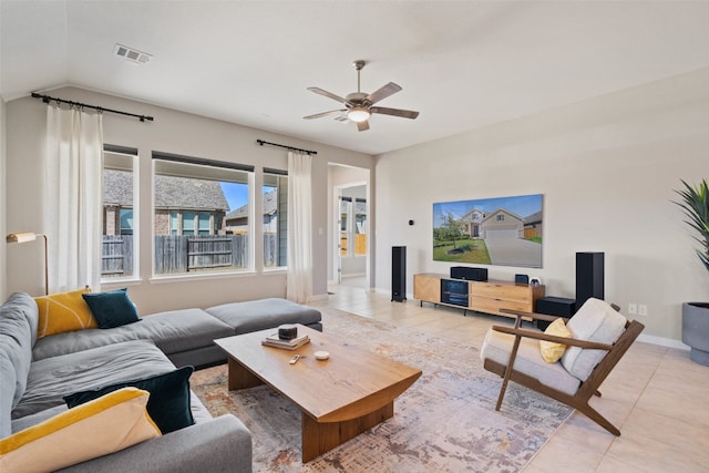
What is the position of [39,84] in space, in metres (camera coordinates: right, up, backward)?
(-3.39, 1.63, -3.61)

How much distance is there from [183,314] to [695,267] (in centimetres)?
549

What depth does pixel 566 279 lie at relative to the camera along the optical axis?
459 cm

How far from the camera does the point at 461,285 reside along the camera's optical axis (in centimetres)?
529

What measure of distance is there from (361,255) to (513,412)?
25.7ft

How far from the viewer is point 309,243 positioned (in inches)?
242

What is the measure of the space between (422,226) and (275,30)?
14.2 ft

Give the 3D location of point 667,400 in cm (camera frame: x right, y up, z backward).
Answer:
(241, -126, -258)

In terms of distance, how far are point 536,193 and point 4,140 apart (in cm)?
656

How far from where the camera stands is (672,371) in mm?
3115

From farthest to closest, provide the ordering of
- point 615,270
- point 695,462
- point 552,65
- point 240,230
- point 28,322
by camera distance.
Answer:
point 240,230, point 615,270, point 552,65, point 28,322, point 695,462

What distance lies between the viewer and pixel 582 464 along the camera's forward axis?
1858 millimetres

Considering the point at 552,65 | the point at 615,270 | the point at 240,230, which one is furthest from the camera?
the point at 240,230

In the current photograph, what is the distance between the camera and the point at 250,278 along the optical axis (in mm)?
5602

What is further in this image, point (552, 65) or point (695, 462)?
point (552, 65)

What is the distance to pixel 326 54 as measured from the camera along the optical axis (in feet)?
10.6

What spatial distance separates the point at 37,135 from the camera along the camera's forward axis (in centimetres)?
382

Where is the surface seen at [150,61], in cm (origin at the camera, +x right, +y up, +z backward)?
(-208, 178, -341)

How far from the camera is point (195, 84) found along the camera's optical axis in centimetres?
396

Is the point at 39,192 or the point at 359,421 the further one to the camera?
the point at 39,192

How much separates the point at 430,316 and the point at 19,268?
17.1 feet

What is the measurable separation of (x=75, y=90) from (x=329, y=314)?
4395 mm
